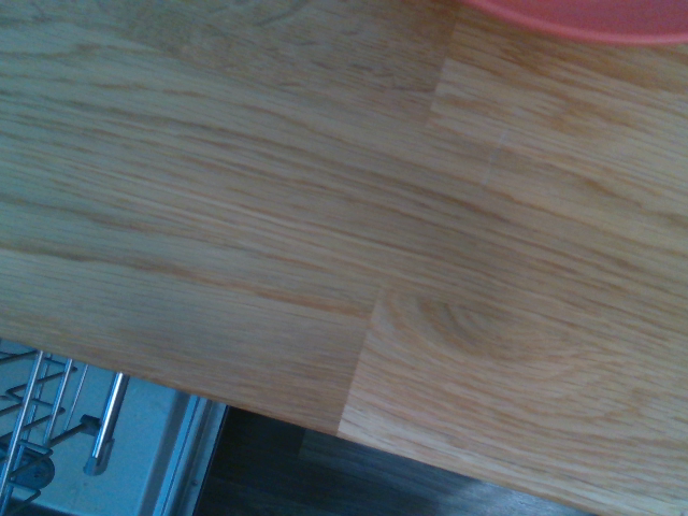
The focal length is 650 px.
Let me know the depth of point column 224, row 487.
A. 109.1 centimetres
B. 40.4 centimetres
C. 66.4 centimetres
A
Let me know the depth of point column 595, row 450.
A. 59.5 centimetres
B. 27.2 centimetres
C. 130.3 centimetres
B
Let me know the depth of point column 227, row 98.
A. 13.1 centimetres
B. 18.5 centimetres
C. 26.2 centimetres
C
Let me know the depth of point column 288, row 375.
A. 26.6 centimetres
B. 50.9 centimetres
A
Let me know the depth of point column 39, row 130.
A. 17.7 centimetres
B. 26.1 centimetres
B
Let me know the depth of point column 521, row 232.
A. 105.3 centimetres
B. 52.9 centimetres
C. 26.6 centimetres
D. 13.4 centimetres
C
